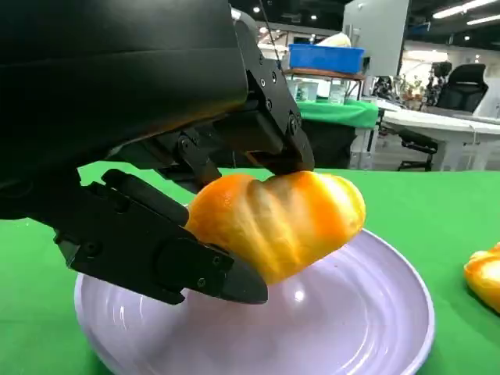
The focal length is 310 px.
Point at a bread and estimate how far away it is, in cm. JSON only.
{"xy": [275, 223], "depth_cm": 13.3}
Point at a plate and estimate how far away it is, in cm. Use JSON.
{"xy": [360, 320], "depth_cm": 17.6}
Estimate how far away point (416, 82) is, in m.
4.870
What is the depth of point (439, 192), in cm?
43.6
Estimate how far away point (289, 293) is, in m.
0.196
